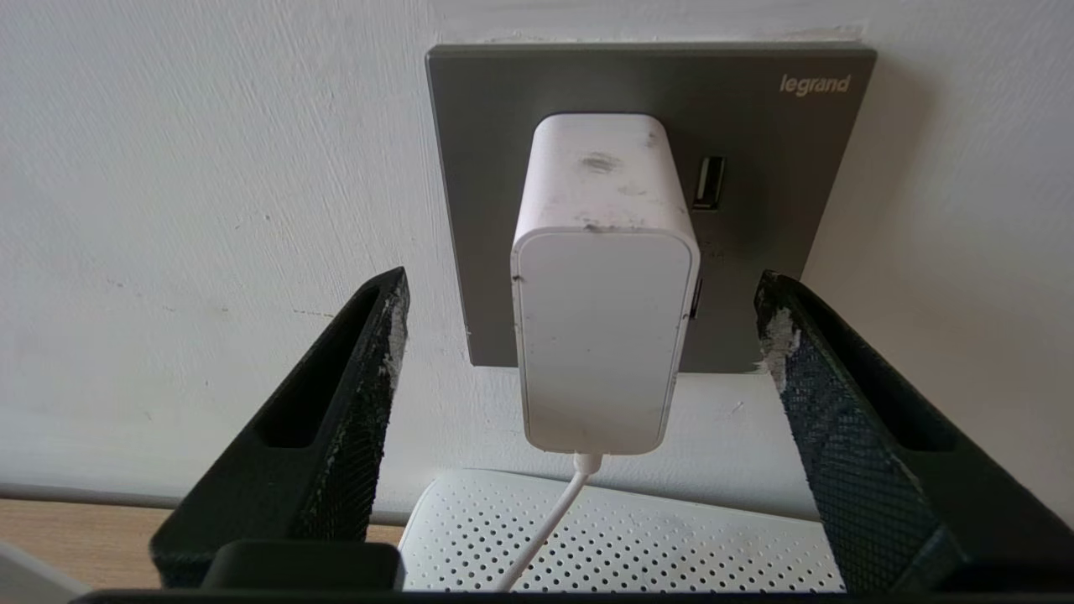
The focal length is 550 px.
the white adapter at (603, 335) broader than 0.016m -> Yep
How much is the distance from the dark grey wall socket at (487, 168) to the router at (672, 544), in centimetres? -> It's about 16.0cm.
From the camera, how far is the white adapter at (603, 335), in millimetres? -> It's about 91mm away.
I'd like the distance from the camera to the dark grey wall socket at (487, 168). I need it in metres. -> The depth is 0.116m.
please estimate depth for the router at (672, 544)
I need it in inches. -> Maybe 8.0in.
